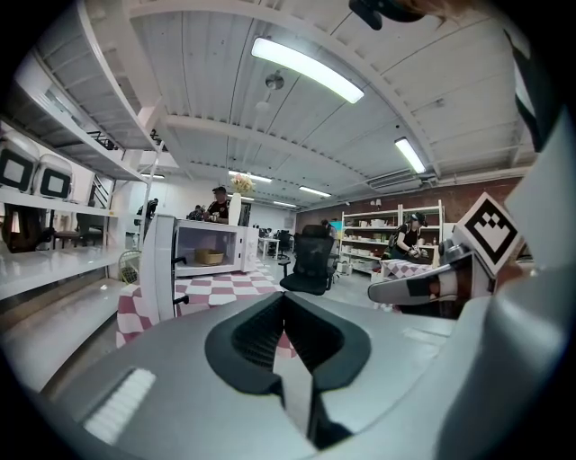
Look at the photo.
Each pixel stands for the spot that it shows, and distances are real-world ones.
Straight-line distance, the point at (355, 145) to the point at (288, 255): 427 centimetres.
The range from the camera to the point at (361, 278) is 330 centimetres.
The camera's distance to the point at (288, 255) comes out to 529 centimetres.
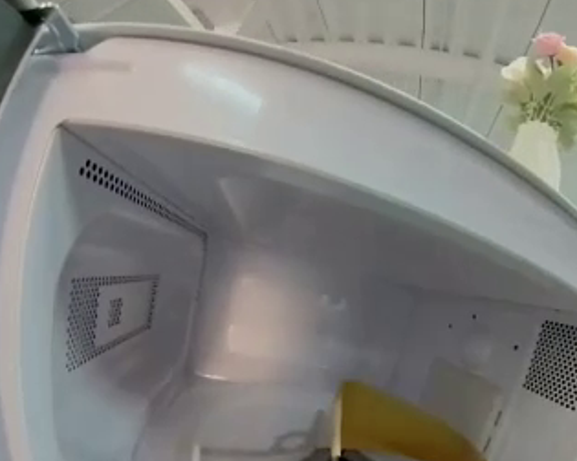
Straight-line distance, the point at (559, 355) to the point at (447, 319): 14 centimetres.
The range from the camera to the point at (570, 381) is 10 centimetres.
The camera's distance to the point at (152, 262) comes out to 23 centimetres.
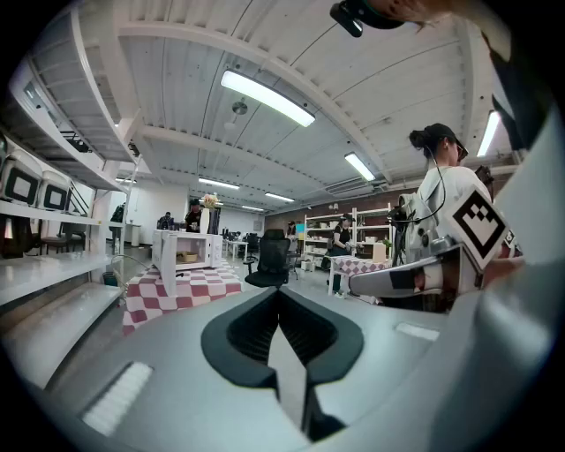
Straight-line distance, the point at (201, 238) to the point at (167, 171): 429 centimetres.
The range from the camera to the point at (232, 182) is 442 centimetres.
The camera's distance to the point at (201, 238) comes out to 85 centimetres.
